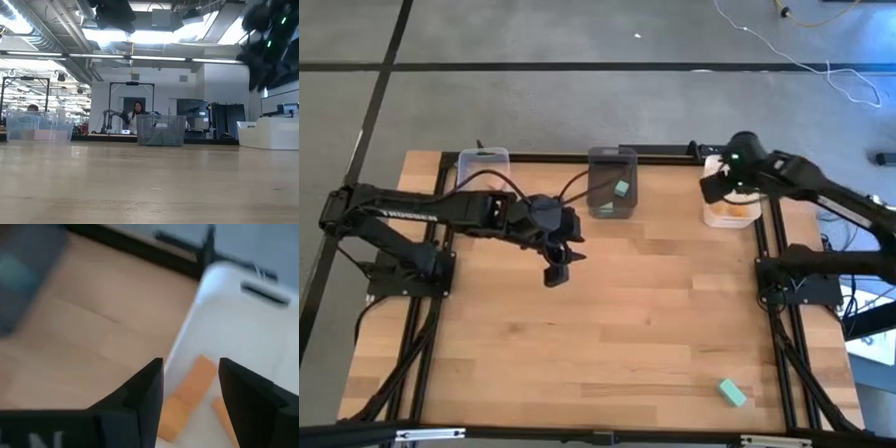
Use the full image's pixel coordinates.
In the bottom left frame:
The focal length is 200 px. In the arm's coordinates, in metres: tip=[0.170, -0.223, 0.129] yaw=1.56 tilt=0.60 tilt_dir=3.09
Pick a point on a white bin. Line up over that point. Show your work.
White bin: pixel (265, 342)
Spot straight below the gripper: (175, 378)
Error right in the image ≈ 0.119 m
Error up in the image ≈ 0.047 m
Image right, in the arm's axes = (cos(yaw), sin(yaw)) = (cos(1.56), sin(1.56)) = (0.011, 1.000)
Image up, in the arm's axes = (-sin(yaw), cos(yaw)) = (-1.000, 0.011)
Move = error right × image right + error up × image up = 0.119 × (0.011, 1.000) + 0.047 × (-1.000, 0.011) = (-0.046, 0.120) m
New position = tip + move = (0.170, -0.223) + (-0.046, 0.120) = (0.124, -0.103) m
Distance to move = √((-0.046)² + 0.120²) = 0.129 m
Lined up before moving (within 0.02 m)? 0.129 ≥ 0.02, so no
